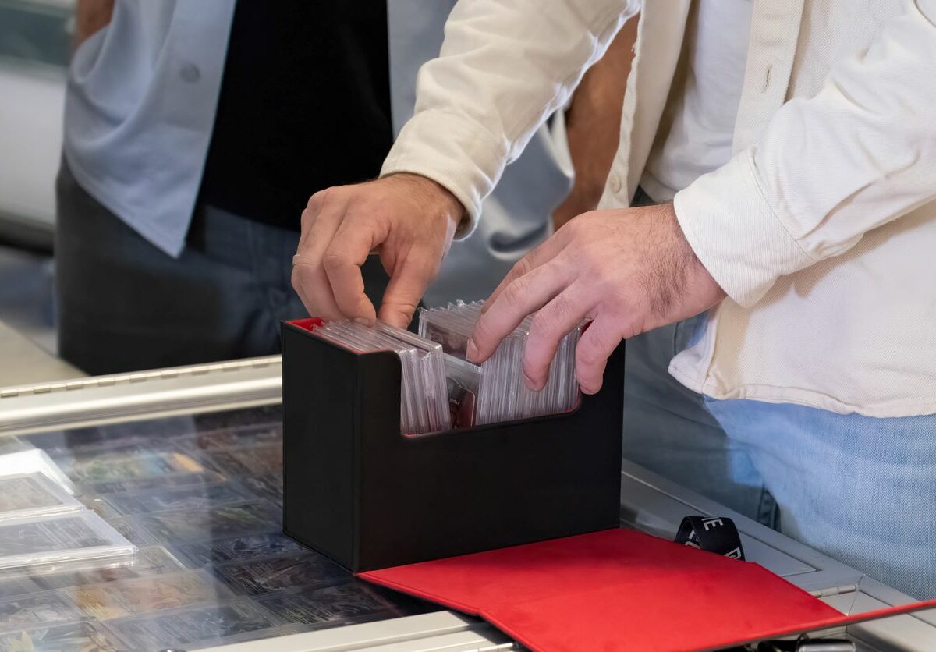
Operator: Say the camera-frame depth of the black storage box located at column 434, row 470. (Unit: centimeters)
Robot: 92.2 cm
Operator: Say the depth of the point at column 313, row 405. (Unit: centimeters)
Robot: 93.6 cm
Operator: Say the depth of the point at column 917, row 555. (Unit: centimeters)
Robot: 98.7 cm
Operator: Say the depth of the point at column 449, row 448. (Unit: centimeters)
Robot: 92.4 cm
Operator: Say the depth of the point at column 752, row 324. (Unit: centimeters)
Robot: 100.8 cm
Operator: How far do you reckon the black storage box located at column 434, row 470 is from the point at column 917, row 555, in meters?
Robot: 0.281 m
